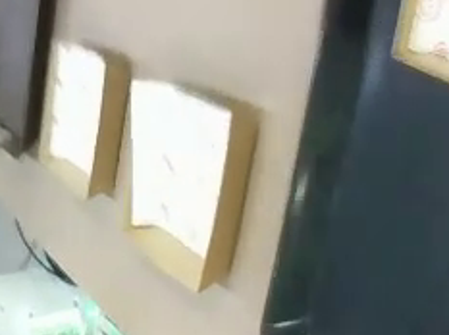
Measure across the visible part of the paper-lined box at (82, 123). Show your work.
True size ≈ 15.2 cm
Opposite edges: (74, 192), (92, 49)
Apparent size = sqrt((92 - 74)^2 + (192 - 49)^2) = 144 px
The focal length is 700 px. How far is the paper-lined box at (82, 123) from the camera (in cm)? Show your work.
Distance from the camera = focal length * true size / apparent size = 700 * 15.2 / 144 = 73.9 cm
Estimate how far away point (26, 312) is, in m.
1.048
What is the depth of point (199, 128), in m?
0.526
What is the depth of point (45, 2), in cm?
81.9
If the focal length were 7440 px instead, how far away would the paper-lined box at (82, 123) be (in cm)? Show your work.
Distance from the camera = focal length * true size / apparent size = 7440 * 15.2 / 144 = 785.3 cm
